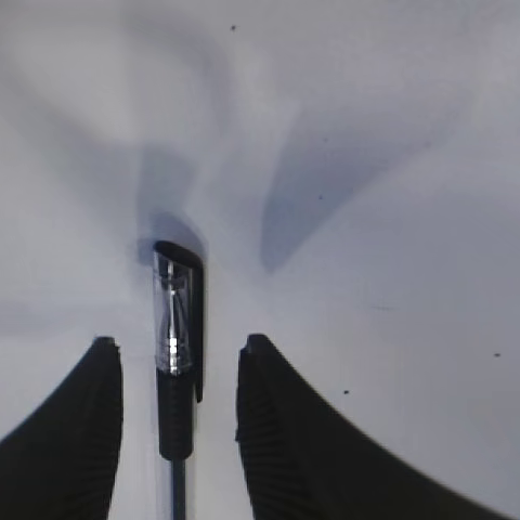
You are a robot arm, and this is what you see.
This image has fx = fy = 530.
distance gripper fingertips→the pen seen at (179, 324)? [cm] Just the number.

2.0

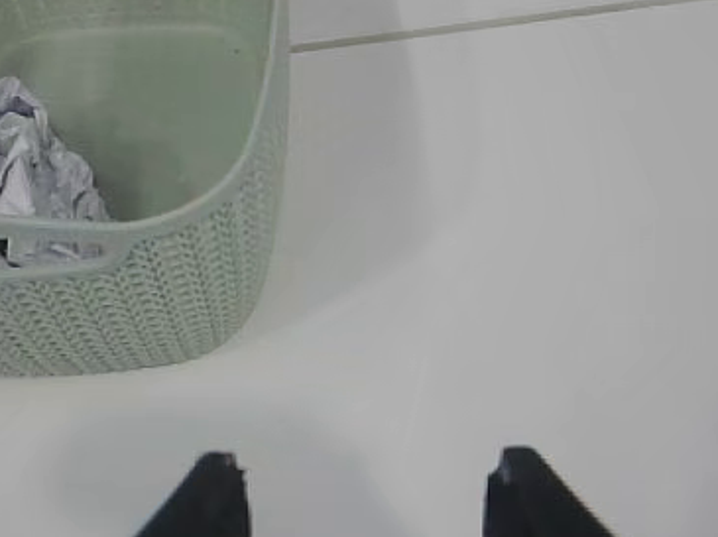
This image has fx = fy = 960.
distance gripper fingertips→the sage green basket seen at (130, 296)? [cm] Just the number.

16.6

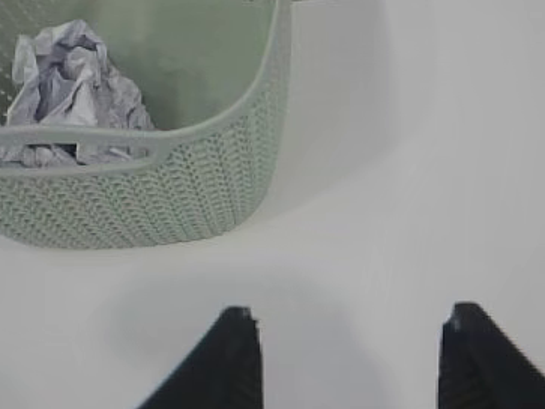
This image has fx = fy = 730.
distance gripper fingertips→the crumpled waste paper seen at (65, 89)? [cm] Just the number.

25.1

